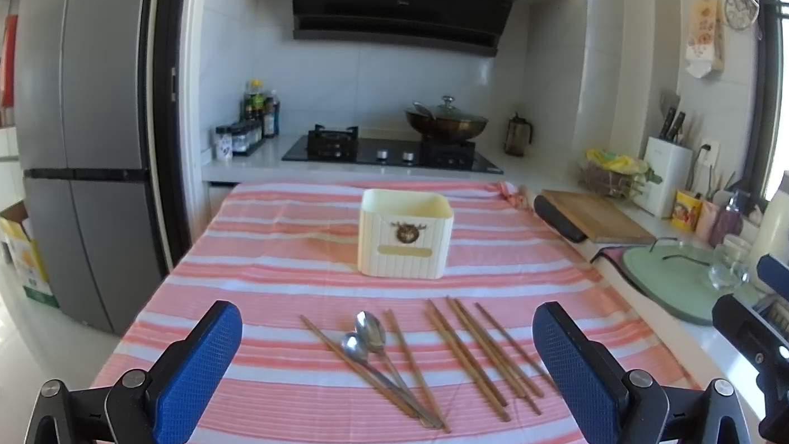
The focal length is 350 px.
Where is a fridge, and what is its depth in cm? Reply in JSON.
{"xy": [120, 235], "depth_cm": 96.3}
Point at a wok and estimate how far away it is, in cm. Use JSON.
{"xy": [446, 124], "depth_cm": 115.0}
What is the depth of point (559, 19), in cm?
112.5
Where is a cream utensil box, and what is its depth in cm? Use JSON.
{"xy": [403, 227], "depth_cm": 57.4}
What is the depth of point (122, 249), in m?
0.984
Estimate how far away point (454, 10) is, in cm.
121.0
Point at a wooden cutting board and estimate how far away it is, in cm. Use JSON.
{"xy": [596, 215], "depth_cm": 78.0}
